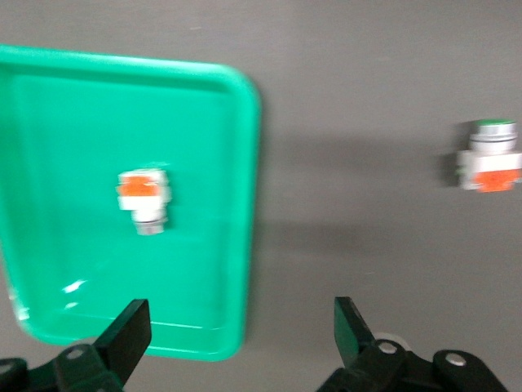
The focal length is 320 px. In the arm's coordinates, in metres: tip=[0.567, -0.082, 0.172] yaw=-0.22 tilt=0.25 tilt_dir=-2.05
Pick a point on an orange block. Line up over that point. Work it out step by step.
Orange block: pixel (144, 196)
Where the gripper would land: (264, 203)
Offset right in the image ≈ -0.114 m
Offset up in the image ≈ 0.019 m
Image right, in the arm's axes = (cos(yaw), sin(yaw)) = (cos(-0.22), sin(-0.22)) = (0.976, -0.218)
Image up, in the arm's axes = (-sin(yaw), cos(yaw)) = (0.218, 0.976)
Move = offset right × image right + offset up × image up = -0.114 × (0.976, -0.218) + 0.019 × (0.218, 0.976) = (-0.107, 0.043) m
New position = tip + move = (0.567, -0.082) + (-0.107, 0.043) = (0.460, -0.039) m
Length of the move = √((-0.107)² + 0.043²) = 0.115 m
Lined up already (within 0.02 m)? 0.115 ≥ 0.02, so no
